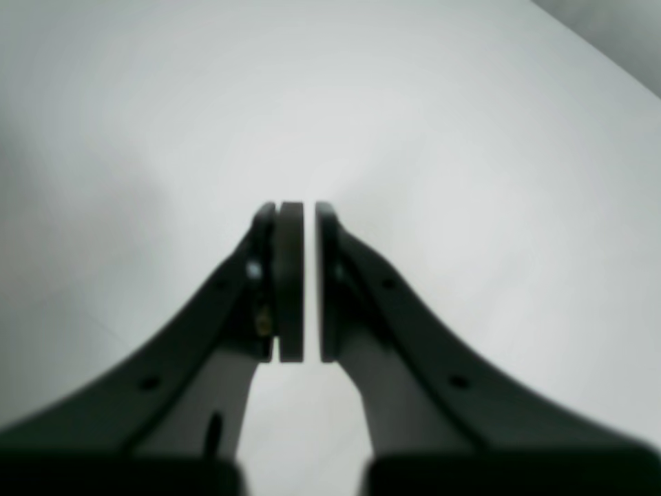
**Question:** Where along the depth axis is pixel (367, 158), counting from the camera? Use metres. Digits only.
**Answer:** 0.332

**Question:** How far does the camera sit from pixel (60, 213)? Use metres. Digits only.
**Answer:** 0.249

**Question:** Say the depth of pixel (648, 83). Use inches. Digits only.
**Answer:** 18.9

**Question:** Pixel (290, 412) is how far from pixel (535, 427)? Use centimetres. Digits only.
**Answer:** 21.9

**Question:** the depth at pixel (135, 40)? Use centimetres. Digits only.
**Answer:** 31.4

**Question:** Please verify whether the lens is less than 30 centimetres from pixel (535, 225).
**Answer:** No

